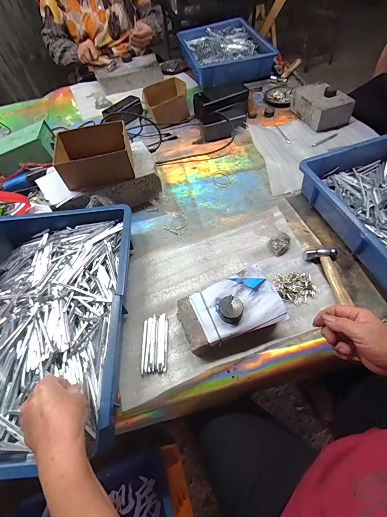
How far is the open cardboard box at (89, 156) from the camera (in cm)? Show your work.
Edge pixels: (53, 165), (132, 150)
Actual size ≈ 17.9 cm
Size in the image = √((132 - 53)² + (165 - 150)²) = 80 px
Focal length ≈ 260 px
Distance from the camera = focal length × actual size / size in the image = 260 × 17.9 / 80 = 58.2 cm
